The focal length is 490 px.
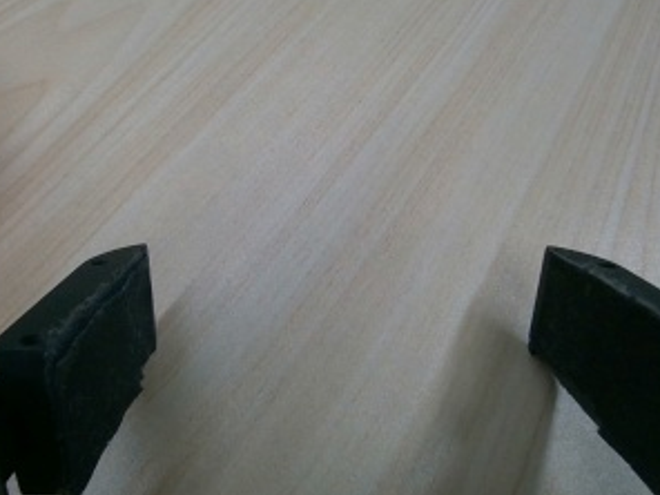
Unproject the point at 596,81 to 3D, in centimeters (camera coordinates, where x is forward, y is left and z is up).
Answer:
(14.7, -7.9, 4.9)

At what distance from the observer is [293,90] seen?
0.139 meters

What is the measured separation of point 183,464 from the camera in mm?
93

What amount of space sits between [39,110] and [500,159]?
12.8cm

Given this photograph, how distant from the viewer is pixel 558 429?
10.1 cm

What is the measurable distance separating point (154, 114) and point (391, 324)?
0.282 feet

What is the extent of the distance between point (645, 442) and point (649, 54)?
0.431 feet

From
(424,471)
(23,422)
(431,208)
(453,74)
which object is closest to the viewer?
(23,422)

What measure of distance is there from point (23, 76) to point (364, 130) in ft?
0.332

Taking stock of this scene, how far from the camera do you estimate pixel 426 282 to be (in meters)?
0.114

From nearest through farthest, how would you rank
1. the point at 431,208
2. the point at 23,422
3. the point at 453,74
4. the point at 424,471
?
the point at 23,422, the point at 424,471, the point at 431,208, the point at 453,74

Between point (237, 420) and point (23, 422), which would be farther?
point (237, 420)

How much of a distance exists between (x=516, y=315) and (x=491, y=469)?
3.3 centimetres

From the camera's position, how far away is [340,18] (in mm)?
155

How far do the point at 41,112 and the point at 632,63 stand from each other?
0.574ft

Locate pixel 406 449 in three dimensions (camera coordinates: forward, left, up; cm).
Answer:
(9.7, -1.5, -4.0)

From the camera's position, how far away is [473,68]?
0.483 feet

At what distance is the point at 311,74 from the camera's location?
0.143 metres

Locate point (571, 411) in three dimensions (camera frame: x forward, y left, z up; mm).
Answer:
(103, -50, -34)

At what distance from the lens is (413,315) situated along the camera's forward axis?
0.361ft

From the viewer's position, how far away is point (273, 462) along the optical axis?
94 millimetres

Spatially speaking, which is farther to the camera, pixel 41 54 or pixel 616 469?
pixel 41 54
